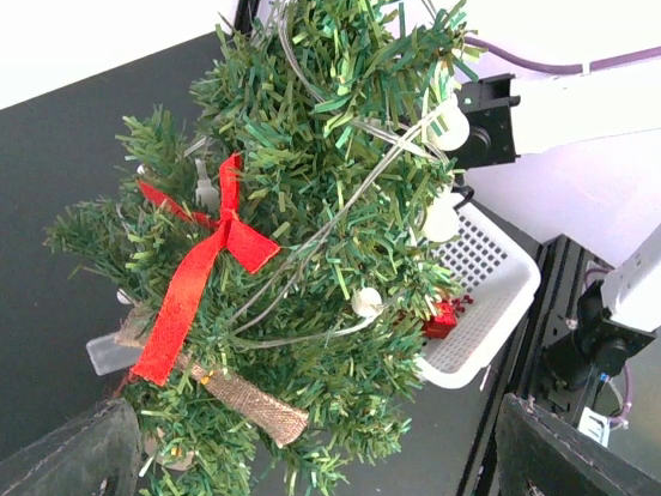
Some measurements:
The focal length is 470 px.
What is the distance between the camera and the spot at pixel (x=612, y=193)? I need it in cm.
about 79.2 centimetres
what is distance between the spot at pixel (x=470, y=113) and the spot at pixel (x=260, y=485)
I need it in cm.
about 38.4 centimetres
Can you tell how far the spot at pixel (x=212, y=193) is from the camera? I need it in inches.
about 9.9 inches
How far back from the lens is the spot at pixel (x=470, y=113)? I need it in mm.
about 408 millimetres
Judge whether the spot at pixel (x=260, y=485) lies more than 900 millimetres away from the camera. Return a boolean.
false
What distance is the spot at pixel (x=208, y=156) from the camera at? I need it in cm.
about 25.3 centimetres
